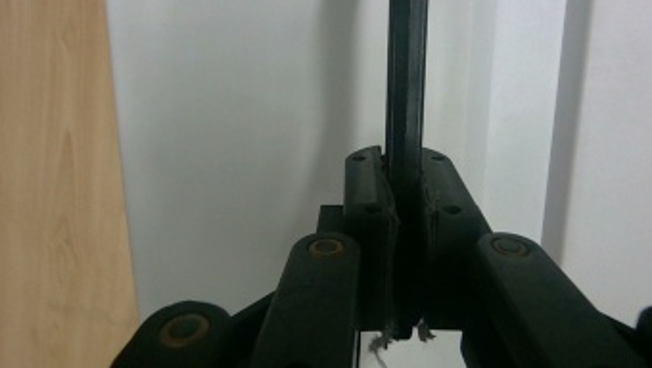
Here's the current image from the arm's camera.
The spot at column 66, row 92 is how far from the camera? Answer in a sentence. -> Seen from the camera, the spot at column 66, row 92 lies at a depth of 33.8 centimeters.
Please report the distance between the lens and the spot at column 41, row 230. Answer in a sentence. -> The distance between the lens and the spot at column 41, row 230 is 37.0 centimeters.
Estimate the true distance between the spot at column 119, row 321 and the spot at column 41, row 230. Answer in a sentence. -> In the real scene, the spot at column 119, row 321 and the spot at column 41, row 230 are separated by 10.1 centimeters, point to point.
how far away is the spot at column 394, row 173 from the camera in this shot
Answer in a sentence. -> From where the picture was taken, the spot at column 394, row 173 is about 9.1 centimeters away.
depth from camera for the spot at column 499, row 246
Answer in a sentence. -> The spot at column 499, row 246 sits 7.3 centimeters from the camera.
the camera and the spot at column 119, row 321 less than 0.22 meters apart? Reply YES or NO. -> NO.
